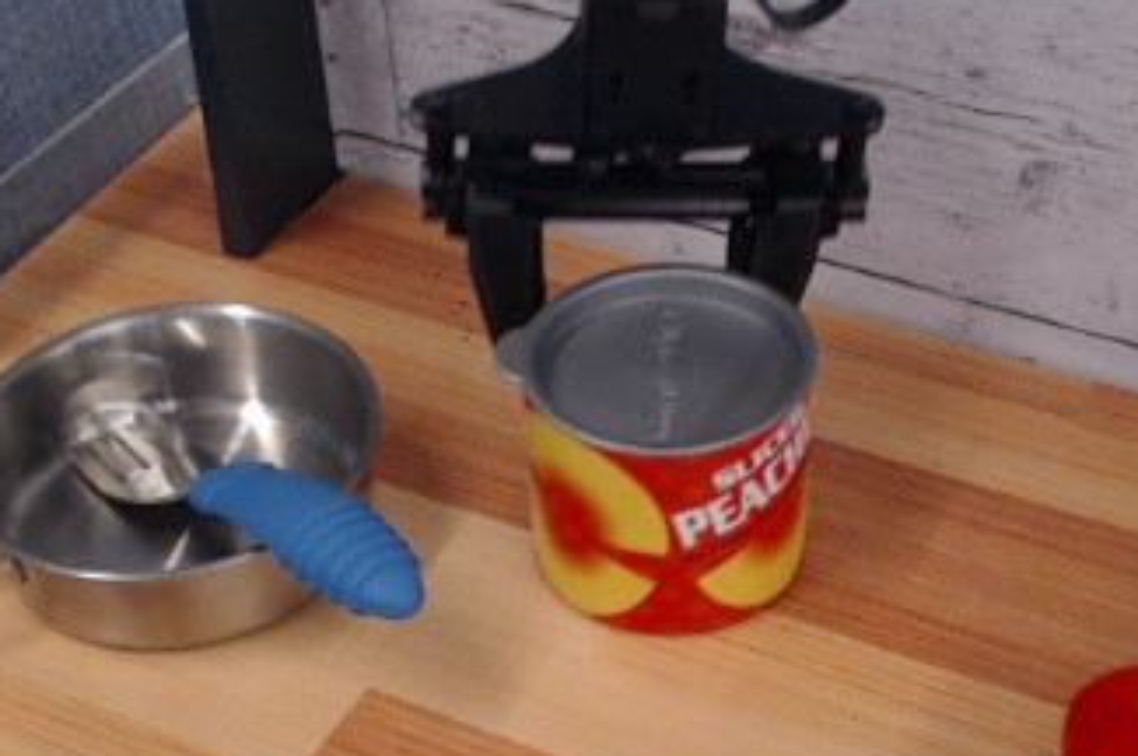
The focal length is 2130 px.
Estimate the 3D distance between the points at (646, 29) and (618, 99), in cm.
1.9
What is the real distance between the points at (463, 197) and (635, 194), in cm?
3.8
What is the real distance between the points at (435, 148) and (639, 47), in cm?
5.6
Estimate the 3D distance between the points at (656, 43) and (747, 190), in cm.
5.1
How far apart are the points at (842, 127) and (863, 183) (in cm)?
1.9
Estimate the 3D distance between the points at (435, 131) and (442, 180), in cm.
1.5
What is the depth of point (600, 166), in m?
0.479
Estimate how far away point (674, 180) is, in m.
0.477
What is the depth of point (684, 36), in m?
0.437
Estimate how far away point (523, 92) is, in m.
0.465
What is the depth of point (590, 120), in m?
0.455
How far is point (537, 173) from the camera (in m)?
0.477
